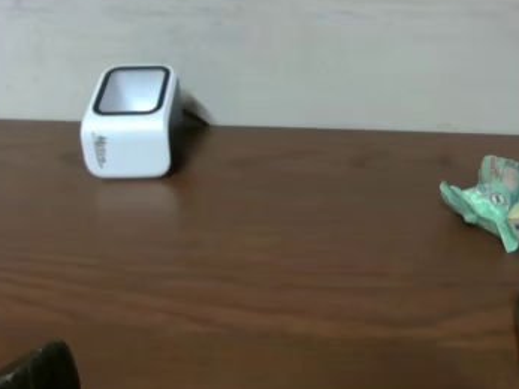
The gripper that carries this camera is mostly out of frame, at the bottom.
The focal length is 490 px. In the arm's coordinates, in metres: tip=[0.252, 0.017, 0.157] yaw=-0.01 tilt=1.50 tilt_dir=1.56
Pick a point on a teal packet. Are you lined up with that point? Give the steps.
Teal packet: pixel (506, 198)
Going straight down, the gripper lands: below the picture
Gap right in the picture ≈ 0.166 m
Gap up in the picture ≈ 0.301 m
Picture right, in the arm's axes = (cos(yaw), sin(yaw)) = (cos(-0.01), sin(-0.01)) = (1.000, -0.010)
Picture up, in the arm's axes = (-sin(yaw), cos(yaw)) = (0.010, 1.000)
Move = gap right · picture right + gap up · picture up = 0.166 · (1.000, -0.010) + 0.301 · (0.010, 1.000) = (0.169, 0.299) m
New position = tip + move = (0.252, 0.017) + (0.169, 0.299) = (0.421, 0.316) m
Distance to move = √(0.169² + 0.299²) = 0.343 m
Lined up (within 0.02 m)? 0.343 ≥ 0.02, so no
